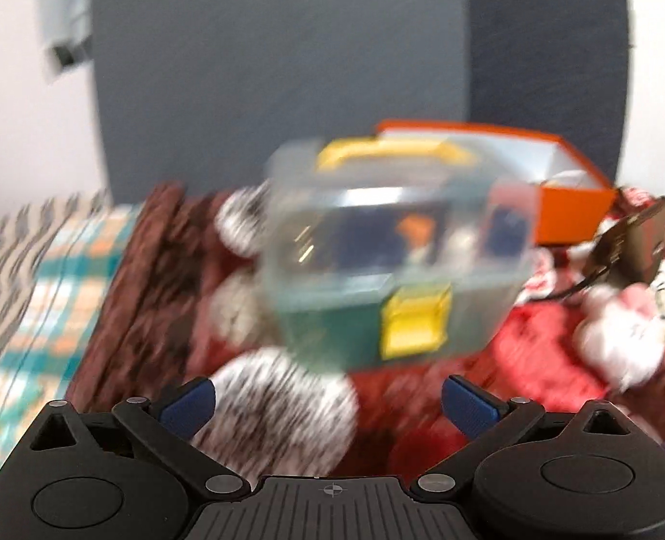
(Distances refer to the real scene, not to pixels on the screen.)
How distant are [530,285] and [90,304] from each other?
1.901ft

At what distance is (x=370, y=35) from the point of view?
44.2cm

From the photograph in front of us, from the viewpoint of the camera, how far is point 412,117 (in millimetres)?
506

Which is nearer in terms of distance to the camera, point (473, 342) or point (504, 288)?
point (504, 288)

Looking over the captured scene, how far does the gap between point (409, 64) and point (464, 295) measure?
37.9 cm

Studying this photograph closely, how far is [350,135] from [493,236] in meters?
0.326

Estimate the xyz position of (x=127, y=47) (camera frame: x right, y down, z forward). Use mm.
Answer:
(-315, -352, 416)

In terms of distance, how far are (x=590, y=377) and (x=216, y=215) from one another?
1.637 feet

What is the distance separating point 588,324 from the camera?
30.5cm

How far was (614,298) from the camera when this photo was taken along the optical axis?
29.1 cm

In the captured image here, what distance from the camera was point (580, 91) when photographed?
474 mm

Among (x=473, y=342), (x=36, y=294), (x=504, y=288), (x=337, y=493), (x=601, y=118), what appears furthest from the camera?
(x=601, y=118)

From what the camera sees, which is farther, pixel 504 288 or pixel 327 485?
pixel 504 288

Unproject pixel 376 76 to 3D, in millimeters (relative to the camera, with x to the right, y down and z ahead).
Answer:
(64, -284, 474)

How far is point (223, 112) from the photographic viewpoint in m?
0.485

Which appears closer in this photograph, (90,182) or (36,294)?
(36,294)

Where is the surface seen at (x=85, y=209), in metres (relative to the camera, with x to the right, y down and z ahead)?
(-0.445, -0.117, 0.537)

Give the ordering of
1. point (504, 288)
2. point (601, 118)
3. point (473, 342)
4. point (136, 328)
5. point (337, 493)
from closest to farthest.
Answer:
1. point (337, 493)
2. point (504, 288)
3. point (473, 342)
4. point (136, 328)
5. point (601, 118)

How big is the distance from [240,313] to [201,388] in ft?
0.894

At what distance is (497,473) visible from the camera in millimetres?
55

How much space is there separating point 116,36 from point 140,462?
24.16 inches

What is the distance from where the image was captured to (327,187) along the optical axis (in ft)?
0.746

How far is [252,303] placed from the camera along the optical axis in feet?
1.308
